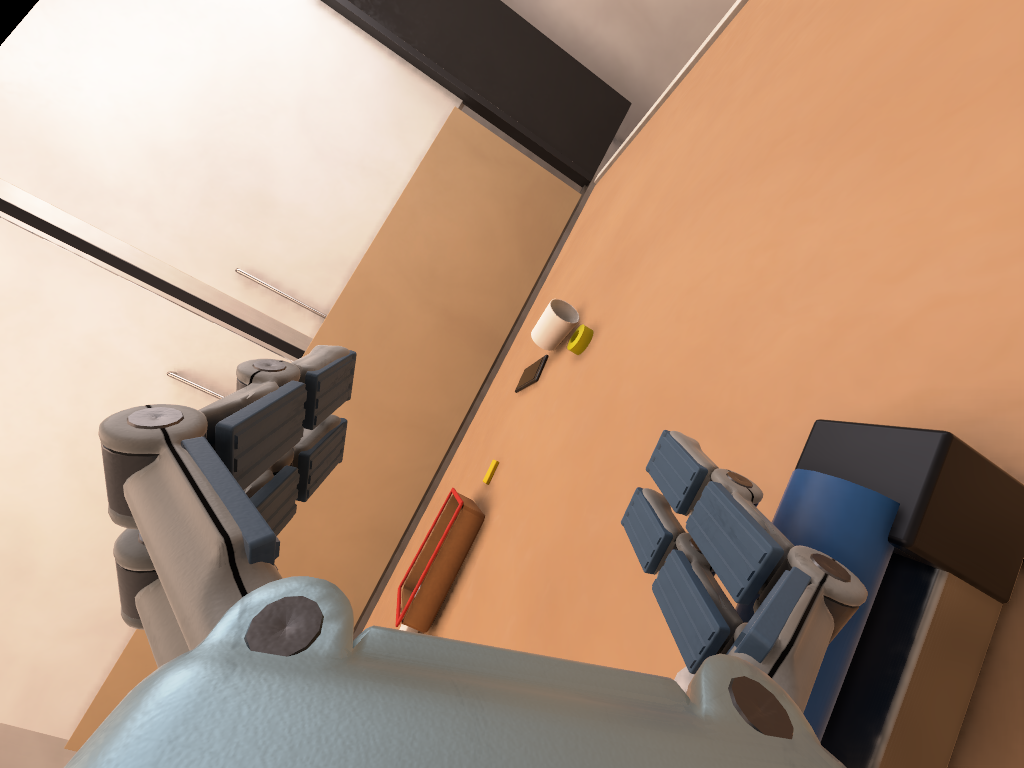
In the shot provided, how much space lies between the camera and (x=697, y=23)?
1.428m

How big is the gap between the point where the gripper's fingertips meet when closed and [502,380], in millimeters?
970

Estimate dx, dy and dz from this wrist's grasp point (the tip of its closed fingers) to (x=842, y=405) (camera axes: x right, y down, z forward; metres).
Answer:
(0.176, -0.013, 0.043)

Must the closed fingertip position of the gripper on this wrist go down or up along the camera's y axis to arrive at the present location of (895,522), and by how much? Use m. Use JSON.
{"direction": "down", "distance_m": 0.017}

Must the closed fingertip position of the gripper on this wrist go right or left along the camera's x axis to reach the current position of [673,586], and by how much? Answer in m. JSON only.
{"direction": "right", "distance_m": 0.056}

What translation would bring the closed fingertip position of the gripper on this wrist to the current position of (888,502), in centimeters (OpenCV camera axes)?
(11.9, 1.2, -3.6)

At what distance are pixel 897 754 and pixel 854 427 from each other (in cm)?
9.6

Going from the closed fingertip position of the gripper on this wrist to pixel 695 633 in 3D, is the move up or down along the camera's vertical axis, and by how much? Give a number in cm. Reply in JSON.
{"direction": "down", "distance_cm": 4.7}

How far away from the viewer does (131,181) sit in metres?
1.205

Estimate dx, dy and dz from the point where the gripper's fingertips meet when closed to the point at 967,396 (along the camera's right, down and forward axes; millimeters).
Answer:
(189, -19, 1)

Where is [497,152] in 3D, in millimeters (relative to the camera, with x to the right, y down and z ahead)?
(-58, -920, 1449)

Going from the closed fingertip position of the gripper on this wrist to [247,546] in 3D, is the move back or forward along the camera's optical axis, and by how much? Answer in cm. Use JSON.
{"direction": "back", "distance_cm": 9.4}

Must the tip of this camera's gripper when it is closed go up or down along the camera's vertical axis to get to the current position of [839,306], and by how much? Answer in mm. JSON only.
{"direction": "up", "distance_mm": 71}

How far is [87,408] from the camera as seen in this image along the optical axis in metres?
1.161

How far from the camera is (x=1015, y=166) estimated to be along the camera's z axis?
0.173 meters

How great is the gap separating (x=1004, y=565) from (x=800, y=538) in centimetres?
6.2

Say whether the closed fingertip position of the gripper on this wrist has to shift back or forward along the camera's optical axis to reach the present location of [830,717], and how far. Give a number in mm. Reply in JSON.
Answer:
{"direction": "back", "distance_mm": 31}

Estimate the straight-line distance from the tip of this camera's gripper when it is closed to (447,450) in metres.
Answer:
1.314

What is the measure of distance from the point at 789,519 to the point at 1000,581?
61 millimetres

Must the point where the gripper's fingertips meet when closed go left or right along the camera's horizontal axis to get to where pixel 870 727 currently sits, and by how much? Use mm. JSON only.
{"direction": "right", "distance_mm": 110}
